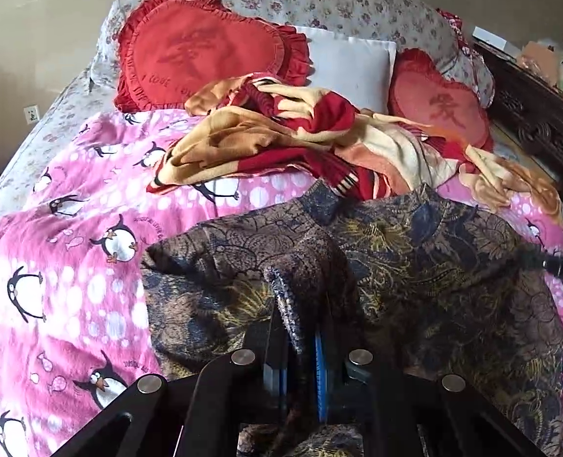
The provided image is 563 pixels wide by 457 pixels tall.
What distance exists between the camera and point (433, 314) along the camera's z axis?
24.2cm

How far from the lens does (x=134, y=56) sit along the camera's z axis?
0.538 m

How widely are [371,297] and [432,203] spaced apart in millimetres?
156

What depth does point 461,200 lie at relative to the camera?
1.267 ft

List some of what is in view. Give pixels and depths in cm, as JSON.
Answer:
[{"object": "pink penguin-print quilt", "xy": [57, 260], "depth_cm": 21.8}, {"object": "red heart-shaped ruffled cushion", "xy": [199, 49], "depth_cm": 53.4}, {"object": "white pillow", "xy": [351, 59], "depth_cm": 65.0}]

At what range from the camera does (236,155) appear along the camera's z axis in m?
0.297

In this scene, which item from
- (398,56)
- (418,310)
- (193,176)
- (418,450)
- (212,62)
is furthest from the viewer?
(398,56)

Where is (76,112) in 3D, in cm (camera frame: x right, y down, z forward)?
(-44.8, -24.9, 51.1)

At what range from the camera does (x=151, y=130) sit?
18.27 inches

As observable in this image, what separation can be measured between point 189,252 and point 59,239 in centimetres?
14.2

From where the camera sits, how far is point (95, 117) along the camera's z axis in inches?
18.00

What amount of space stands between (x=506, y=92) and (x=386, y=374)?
145.2cm

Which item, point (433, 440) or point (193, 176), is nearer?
point (433, 440)

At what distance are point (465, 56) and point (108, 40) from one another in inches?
45.65

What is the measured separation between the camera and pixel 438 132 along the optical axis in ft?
1.500

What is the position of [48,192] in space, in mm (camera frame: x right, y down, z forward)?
(-306, -47, 308)

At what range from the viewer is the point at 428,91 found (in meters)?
0.752

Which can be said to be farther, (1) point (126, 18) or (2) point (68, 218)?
(1) point (126, 18)
